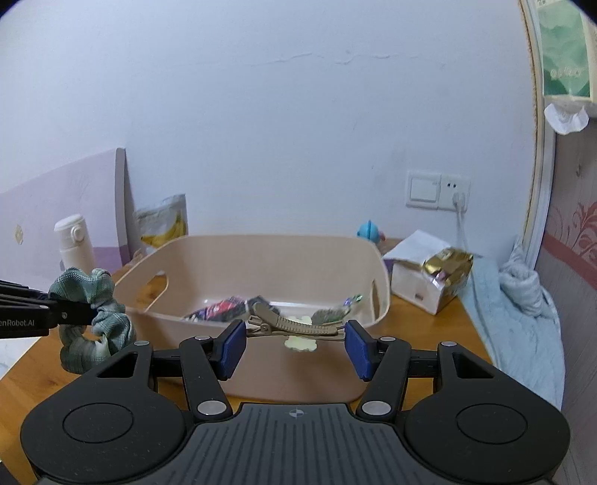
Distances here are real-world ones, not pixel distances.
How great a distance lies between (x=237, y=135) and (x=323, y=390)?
2.019 feet

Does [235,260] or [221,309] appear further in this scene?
[235,260]

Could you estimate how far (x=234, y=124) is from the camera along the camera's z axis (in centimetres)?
62.3

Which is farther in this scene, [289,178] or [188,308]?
[289,178]

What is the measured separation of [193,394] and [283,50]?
2.337ft

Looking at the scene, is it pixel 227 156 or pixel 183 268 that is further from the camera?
pixel 227 156

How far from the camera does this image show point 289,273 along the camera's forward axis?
15.83 inches

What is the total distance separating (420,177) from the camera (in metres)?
0.61

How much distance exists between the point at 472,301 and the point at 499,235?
0.30m

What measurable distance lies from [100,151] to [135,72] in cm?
28.0

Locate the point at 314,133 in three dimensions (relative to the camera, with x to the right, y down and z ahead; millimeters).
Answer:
(44, -305, 610)

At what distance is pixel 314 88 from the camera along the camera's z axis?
1.842ft

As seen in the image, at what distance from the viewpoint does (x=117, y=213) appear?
27.29 inches

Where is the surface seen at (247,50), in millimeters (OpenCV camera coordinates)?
(-118, -523, 532)

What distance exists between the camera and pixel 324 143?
2.025ft

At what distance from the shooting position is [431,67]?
486 mm

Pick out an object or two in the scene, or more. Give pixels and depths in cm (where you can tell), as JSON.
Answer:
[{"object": "beige bin", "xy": [261, 369], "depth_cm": 21.8}, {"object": "tan hair clip", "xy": [294, 324]}]

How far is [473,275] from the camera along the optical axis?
1.706ft
